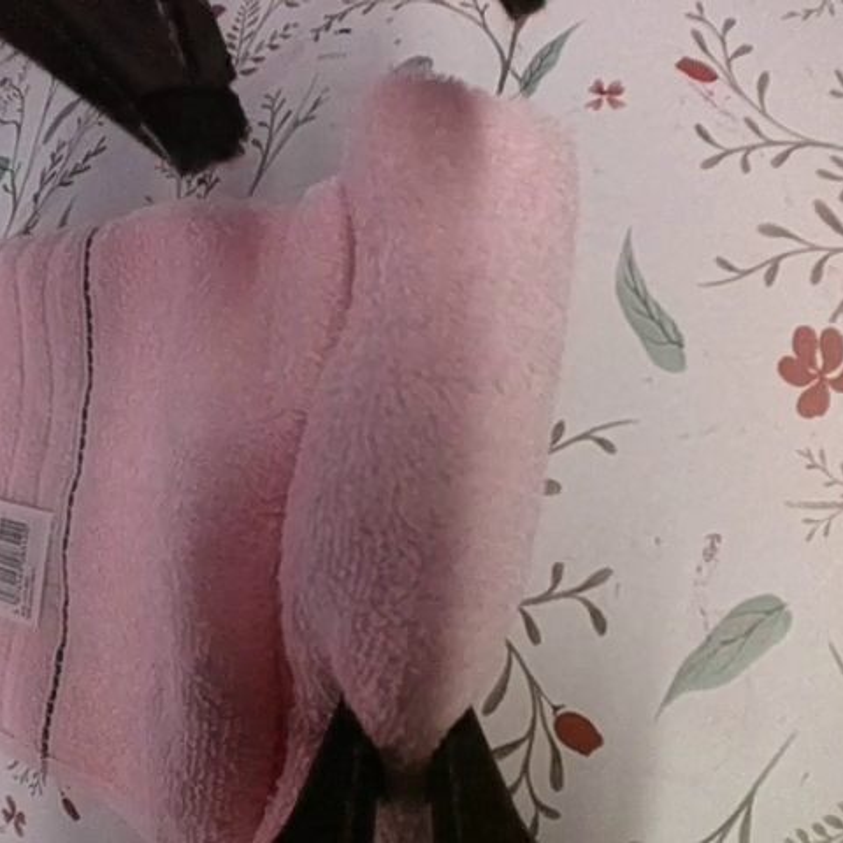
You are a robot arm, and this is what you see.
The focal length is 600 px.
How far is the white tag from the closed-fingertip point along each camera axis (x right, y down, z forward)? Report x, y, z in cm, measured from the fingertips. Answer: -11.1, -1.7, 4.5
